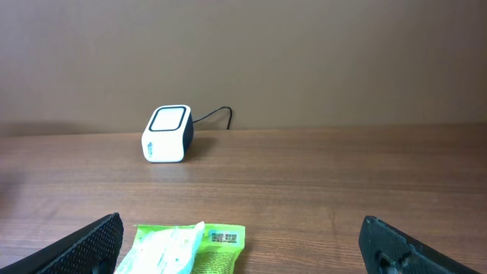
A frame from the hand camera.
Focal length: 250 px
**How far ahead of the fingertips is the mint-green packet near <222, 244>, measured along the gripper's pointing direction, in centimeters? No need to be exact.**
In the gripper's forward direction, the gap from the tips to the mint-green packet near <222, 244> measures 14 cm.

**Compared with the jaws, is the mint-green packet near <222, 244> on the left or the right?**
To center on the mint-green packet near <222, 244>, the arm must translate left.

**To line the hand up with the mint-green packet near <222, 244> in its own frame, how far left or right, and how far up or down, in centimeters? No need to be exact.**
The in-plane displacement from the gripper axis to the mint-green packet near <222, 244> amounts to 2 cm left and 17 cm down.

